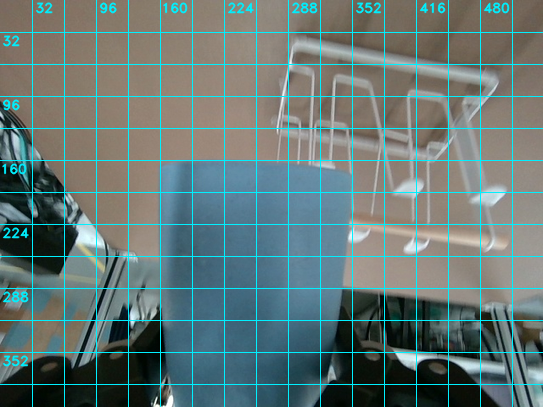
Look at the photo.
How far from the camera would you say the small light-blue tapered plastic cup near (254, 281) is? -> 9.8 centimeters
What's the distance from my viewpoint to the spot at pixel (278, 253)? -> 9.7 centimeters
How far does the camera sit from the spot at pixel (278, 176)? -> 9.3 centimeters
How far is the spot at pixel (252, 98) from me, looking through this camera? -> 42.0 centimeters
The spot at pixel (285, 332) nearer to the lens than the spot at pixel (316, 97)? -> yes
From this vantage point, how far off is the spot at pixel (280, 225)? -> 9.6 centimeters
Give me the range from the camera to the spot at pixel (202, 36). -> 35.4 centimeters
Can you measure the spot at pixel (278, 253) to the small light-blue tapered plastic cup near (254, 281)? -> 1.1 centimeters
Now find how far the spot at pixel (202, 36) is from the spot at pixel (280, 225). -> 33.1 centimeters
